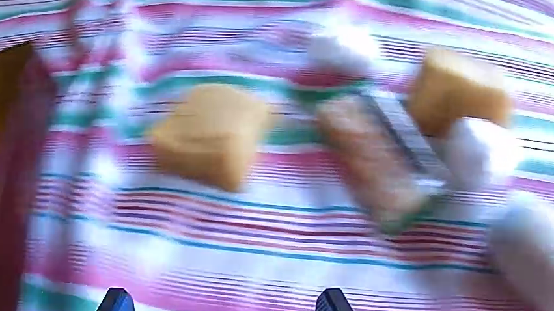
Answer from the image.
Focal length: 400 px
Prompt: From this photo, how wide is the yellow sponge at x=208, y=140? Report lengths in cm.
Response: Approx. 5.8 centimetres

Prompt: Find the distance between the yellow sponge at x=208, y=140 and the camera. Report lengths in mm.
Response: Approx. 219 millimetres

